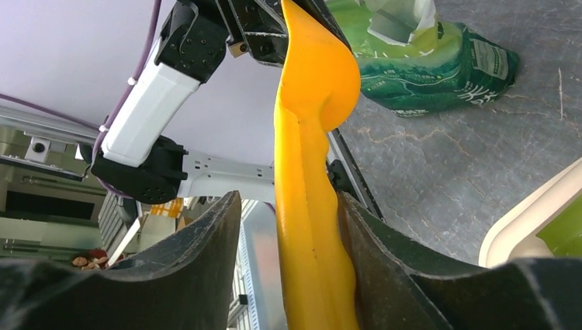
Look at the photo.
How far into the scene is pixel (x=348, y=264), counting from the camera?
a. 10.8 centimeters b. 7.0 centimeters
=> a.
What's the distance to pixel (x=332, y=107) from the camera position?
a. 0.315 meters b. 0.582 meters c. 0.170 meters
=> c.
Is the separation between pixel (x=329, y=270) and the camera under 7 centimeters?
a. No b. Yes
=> a.
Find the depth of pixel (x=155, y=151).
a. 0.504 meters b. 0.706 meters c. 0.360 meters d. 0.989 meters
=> a.
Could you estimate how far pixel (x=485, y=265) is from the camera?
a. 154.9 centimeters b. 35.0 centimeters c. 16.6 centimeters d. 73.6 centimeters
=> b.
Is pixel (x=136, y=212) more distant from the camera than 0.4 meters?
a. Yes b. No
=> a.
